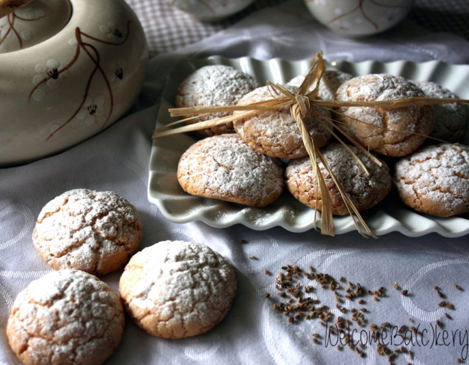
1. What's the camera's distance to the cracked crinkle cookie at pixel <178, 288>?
28.1cm
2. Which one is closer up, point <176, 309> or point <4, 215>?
point <176, 309>
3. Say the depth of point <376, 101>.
31.1cm
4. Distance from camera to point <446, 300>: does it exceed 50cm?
nope
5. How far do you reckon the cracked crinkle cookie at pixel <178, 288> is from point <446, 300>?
11.8cm
